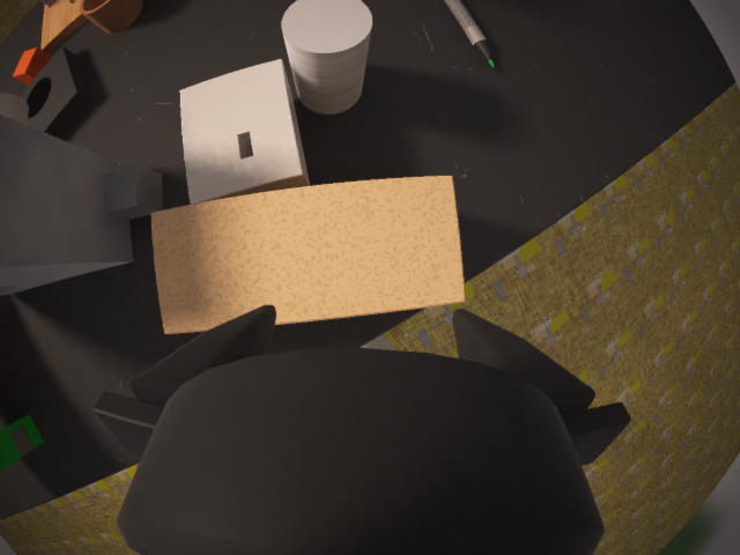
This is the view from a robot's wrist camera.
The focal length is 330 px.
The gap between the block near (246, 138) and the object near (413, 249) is 0.005 meters.
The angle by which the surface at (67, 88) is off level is 0 degrees.
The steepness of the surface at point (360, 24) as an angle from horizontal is 0 degrees.
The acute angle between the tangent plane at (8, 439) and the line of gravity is 0 degrees.
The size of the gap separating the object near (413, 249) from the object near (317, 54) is 0.062 meters.
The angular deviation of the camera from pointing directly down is 6 degrees.
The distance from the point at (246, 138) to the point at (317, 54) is 0.053 meters.
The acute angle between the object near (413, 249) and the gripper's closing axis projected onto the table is 7 degrees.
